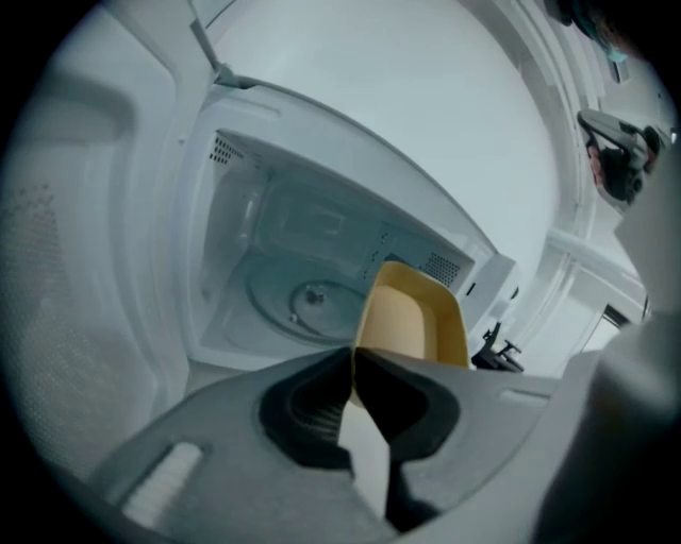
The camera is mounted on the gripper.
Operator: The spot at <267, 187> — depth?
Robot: 33.6 cm.
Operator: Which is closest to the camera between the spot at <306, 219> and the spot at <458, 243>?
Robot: The spot at <458, 243>.
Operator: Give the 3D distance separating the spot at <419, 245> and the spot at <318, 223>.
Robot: 25.8 cm.
